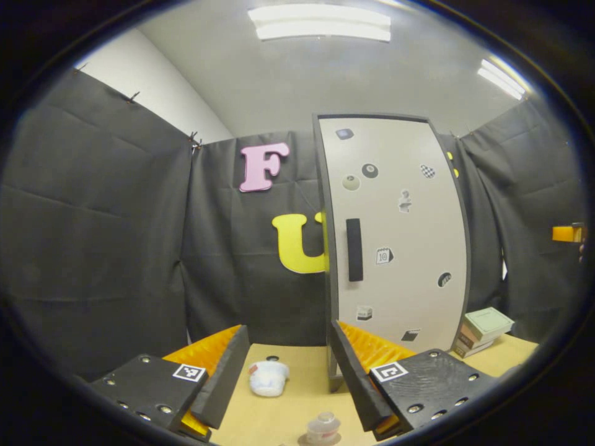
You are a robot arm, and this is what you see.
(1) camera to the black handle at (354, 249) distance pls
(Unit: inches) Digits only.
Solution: 15.4
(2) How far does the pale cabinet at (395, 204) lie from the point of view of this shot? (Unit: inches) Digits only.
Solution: 16.8
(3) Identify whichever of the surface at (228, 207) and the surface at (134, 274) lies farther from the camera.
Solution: surface at (228, 207)
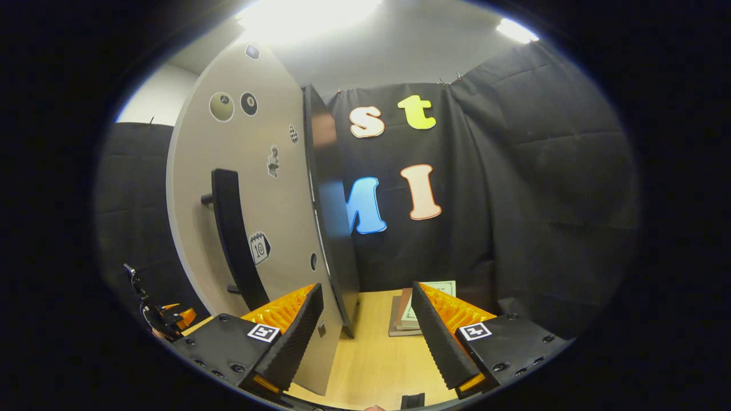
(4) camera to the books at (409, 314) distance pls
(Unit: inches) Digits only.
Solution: 17.8
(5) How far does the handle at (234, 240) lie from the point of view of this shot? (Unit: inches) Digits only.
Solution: 4.9
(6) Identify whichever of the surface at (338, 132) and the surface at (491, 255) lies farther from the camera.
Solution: surface at (338, 132)
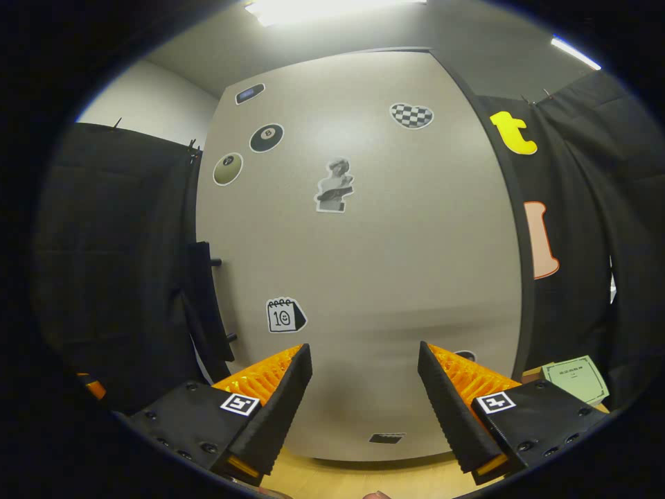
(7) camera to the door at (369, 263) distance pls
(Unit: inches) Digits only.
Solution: 7.8
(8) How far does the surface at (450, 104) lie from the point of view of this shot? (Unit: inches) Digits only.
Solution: 7.2
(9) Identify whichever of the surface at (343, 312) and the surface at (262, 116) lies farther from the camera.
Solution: surface at (262, 116)
